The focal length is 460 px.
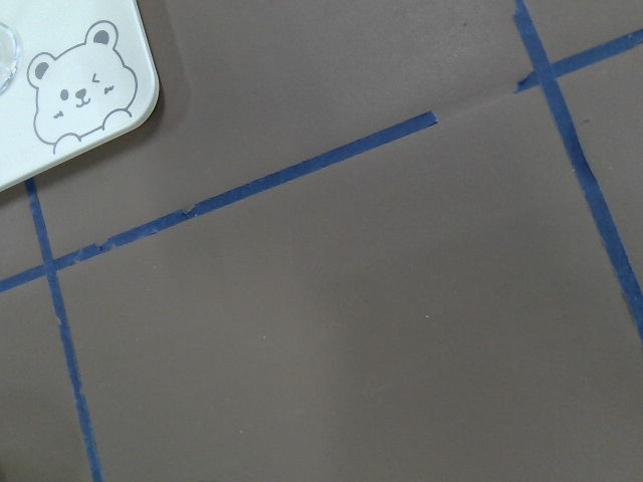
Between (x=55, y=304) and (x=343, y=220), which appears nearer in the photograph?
(x=343, y=220)

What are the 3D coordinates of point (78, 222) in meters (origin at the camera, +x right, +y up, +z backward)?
(-0.199, 0.014, -0.378)

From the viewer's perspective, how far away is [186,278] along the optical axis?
351 millimetres

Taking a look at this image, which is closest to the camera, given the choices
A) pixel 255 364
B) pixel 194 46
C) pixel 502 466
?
pixel 502 466

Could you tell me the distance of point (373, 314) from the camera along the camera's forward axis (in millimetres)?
315

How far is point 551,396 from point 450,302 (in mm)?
81

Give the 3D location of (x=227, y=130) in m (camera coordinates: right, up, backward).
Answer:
(-0.072, 0.083, -0.350)

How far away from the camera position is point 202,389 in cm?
34.3

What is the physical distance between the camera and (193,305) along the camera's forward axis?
0.348 metres

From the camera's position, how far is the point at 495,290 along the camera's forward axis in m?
0.296

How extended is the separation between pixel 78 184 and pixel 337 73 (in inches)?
8.96

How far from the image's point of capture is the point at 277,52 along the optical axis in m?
0.344

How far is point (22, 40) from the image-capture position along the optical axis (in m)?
0.403

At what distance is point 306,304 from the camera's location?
0.327 m

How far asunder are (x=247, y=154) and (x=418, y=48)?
0.141 metres

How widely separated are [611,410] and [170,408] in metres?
0.296

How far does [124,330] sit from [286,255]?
14.5 centimetres

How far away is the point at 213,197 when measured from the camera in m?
0.349

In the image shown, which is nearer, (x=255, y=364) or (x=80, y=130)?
(x=255, y=364)

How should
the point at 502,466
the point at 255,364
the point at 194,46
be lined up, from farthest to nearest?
the point at 194,46
the point at 255,364
the point at 502,466

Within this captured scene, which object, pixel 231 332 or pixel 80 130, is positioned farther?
pixel 80 130

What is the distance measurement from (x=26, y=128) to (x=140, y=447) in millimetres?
281

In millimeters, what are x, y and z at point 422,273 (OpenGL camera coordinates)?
(66, -23, -308)
